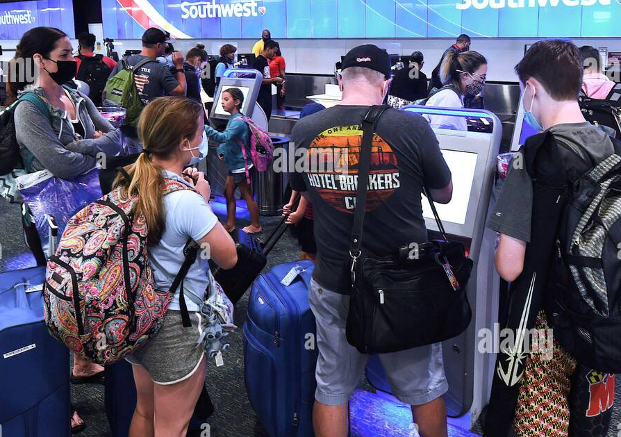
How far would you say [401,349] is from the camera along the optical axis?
181 cm

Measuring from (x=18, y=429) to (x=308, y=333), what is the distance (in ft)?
3.30

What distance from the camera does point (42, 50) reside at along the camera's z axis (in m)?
2.47

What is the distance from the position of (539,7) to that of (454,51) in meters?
6.40

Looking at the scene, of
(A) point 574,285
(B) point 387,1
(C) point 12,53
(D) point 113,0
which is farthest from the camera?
(C) point 12,53

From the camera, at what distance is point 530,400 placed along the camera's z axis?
175 cm

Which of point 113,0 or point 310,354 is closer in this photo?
point 310,354

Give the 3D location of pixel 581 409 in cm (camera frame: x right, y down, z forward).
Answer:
(75, 53, 174)

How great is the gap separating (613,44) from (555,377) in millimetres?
8852

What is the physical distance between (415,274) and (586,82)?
6.42 ft

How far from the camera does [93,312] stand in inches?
65.7

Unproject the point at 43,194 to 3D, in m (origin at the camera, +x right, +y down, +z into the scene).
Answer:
(-1.10, -0.10, 2.55)

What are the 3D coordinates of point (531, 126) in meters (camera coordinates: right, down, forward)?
(1.01, -0.42, 2.81)

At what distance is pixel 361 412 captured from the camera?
2760 mm

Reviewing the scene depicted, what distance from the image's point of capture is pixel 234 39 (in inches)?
535

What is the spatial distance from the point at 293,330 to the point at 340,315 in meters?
0.38

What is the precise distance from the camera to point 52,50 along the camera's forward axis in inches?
97.8

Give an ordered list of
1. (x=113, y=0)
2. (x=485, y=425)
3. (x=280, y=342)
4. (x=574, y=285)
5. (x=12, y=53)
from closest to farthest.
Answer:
(x=574, y=285)
(x=485, y=425)
(x=280, y=342)
(x=113, y=0)
(x=12, y=53)

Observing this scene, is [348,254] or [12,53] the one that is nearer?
[348,254]

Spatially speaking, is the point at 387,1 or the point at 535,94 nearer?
the point at 535,94

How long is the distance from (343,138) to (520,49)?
9227mm

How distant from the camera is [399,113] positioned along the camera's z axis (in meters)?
1.81

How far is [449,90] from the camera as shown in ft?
11.4
